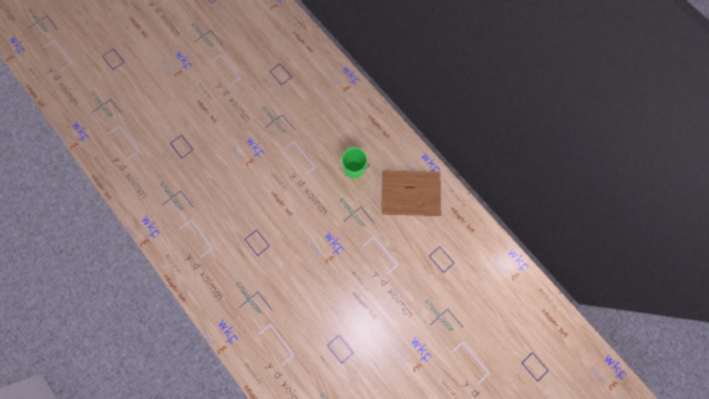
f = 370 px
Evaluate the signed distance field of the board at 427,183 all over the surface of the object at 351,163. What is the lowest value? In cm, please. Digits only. 4.8
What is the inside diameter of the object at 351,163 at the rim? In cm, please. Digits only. 5.8
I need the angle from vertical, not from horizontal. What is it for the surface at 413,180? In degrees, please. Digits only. 90
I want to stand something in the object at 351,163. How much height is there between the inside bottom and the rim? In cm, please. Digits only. 8.5
